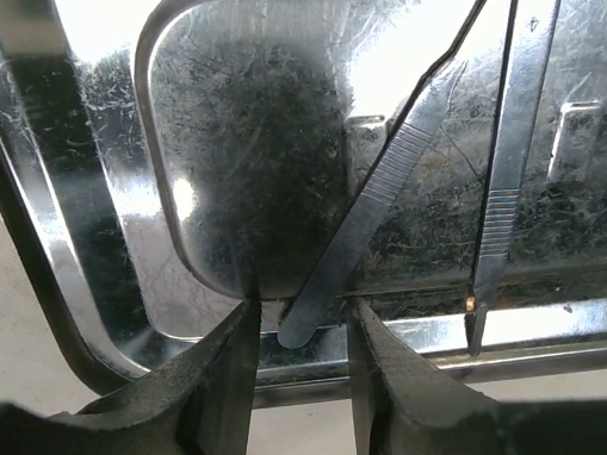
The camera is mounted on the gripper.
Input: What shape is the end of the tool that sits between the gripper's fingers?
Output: Flat with a rounded tip
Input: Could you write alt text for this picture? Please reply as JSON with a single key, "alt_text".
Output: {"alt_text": "Dark gripper fingers reaching toward slim metal tools with ridged grips lying in a scratched, shiny metal tray."}
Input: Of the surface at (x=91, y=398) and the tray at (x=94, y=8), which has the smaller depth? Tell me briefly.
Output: The tray at (x=94, y=8), it seems.
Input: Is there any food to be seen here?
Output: No, there is no food in view.
